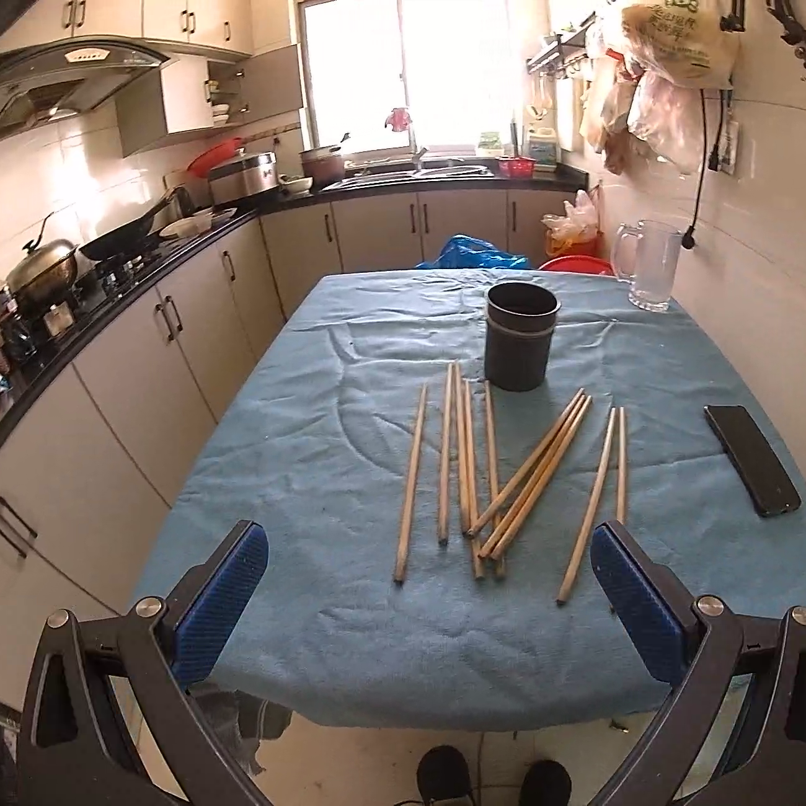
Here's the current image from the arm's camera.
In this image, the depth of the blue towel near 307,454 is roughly 37 centimeters.
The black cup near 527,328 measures 7 centimeters across.
